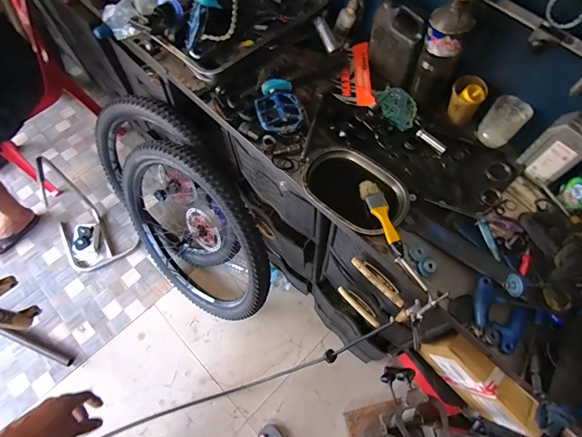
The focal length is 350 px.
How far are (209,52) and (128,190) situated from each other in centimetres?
71.4

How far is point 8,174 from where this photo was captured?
1748mm

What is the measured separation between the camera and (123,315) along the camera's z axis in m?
1.46

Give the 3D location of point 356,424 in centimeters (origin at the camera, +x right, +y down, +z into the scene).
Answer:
(22.9, 71.9, 120.5)

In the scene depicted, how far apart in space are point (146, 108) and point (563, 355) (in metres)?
1.18

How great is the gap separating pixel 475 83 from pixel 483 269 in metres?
0.38

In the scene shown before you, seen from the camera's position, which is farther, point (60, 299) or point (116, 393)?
point (60, 299)

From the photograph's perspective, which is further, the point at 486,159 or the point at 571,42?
the point at 486,159

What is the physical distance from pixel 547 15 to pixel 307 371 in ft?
4.00

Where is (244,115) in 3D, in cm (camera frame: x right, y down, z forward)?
(-10.0, -22.6, 76.9)

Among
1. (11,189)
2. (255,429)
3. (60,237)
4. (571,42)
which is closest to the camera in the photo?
(571,42)

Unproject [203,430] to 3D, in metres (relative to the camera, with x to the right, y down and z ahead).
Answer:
(-0.314, 0.768, 1.276)

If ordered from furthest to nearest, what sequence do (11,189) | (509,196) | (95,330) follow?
1. (11,189)
2. (95,330)
3. (509,196)

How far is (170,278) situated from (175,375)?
37.2 cm

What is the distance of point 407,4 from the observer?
0.72 metres

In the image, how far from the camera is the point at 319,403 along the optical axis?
1.25 m

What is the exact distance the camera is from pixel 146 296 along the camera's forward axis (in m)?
1.48

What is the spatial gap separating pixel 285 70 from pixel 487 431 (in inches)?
43.83

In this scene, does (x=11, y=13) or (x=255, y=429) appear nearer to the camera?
(x=255, y=429)

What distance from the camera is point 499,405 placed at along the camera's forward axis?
816mm

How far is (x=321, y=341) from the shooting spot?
136.7 cm

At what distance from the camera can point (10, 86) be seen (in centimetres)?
123.1

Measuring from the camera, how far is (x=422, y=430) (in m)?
1.13
